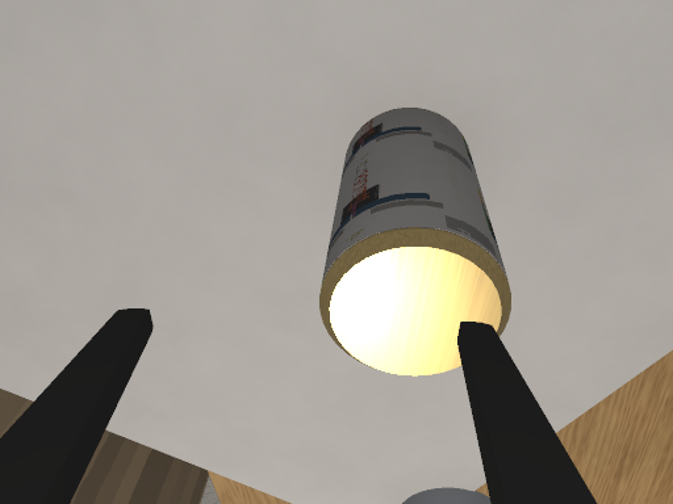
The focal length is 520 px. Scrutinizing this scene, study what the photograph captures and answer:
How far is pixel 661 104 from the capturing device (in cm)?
24.9

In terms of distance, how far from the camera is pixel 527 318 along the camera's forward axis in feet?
1.081

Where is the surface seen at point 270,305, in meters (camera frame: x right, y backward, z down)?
(-0.044, -0.343, 0.035)

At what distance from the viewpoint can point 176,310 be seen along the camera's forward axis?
1.159 feet

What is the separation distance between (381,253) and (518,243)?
0.162 metres

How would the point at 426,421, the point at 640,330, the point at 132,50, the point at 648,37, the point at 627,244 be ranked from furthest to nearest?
the point at 426,421 > the point at 640,330 > the point at 627,244 > the point at 132,50 > the point at 648,37

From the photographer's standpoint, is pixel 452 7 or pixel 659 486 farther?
pixel 659 486

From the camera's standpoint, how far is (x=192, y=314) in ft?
1.161

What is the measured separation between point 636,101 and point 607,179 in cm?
4.1

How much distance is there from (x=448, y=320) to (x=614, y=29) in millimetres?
160

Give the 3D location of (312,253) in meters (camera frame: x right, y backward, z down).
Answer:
(-0.015, -0.317, 0.001)

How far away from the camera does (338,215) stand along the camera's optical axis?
0.205m

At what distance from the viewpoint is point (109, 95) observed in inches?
10.69

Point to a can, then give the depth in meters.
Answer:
(410, 247), 0.162 meters

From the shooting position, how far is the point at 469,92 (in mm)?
254

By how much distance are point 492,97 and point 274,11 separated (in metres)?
0.112

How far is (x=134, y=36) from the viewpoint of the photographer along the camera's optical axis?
0.253 meters

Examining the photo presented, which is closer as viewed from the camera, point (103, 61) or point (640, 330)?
point (103, 61)
